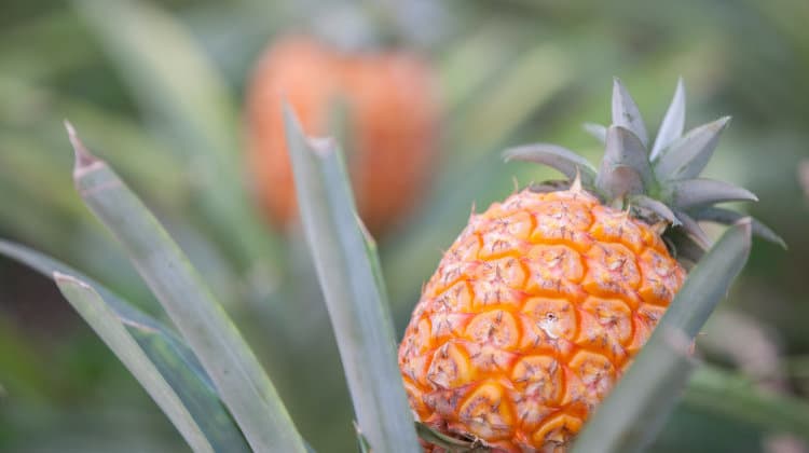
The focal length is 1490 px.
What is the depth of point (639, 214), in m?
0.605
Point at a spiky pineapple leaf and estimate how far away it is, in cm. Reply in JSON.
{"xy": [553, 160], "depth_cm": 61.7}
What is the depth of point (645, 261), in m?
0.586
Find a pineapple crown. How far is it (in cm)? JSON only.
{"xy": [653, 174], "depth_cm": 60.2}
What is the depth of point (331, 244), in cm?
50.6
